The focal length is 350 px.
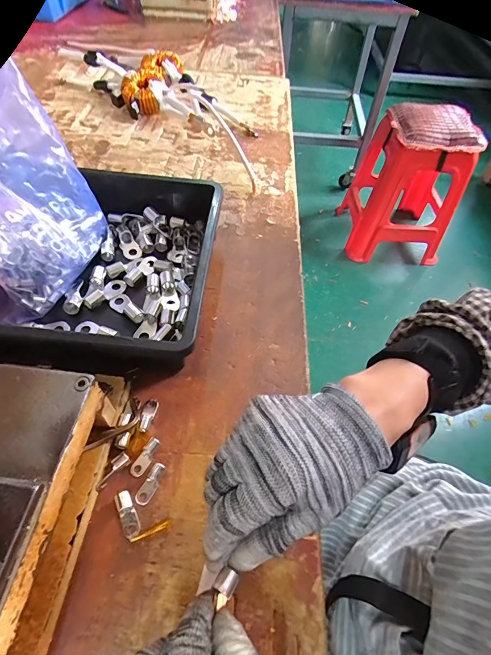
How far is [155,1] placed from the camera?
97.4 cm

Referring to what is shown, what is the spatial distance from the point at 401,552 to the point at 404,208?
1.603 meters

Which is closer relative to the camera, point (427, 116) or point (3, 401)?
point (3, 401)

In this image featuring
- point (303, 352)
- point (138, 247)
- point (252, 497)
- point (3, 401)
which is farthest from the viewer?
point (138, 247)

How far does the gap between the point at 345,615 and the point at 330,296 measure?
1110 mm

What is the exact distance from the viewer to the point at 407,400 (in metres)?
0.229

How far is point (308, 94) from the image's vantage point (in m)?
1.831

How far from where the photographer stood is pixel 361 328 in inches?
50.32

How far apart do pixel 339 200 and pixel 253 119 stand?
1.078 meters

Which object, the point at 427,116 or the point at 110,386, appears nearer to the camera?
the point at 110,386

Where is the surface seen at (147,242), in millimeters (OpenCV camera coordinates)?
(-120, -104, 431)

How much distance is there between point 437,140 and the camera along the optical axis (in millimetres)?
1134

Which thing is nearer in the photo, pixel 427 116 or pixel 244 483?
pixel 244 483

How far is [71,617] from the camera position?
239 mm

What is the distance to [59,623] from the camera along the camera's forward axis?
23.7cm

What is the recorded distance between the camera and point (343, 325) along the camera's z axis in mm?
1282

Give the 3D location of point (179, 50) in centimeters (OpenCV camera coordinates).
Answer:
(-15.7, -66.1, 84.0)

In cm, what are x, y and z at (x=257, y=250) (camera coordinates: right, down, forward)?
(1.6, -10.0, 46.0)

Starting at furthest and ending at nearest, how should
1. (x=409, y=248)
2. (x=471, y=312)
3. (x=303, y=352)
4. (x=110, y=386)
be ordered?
1. (x=409, y=248)
2. (x=303, y=352)
3. (x=110, y=386)
4. (x=471, y=312)

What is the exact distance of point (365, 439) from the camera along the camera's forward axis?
0.206 meters

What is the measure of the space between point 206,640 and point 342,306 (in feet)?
4.054

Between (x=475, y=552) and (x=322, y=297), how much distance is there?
1146 millimetres

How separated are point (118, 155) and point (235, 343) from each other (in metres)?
0.391
